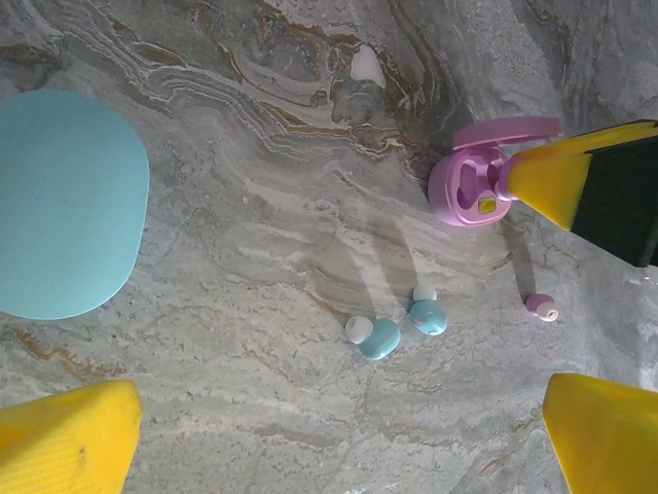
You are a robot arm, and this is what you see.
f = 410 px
vertical offset, wrist-cam image, gripper line to the teal case seen at (67,201)
[cm] Roughly is fine.
Should be 4 cm up.
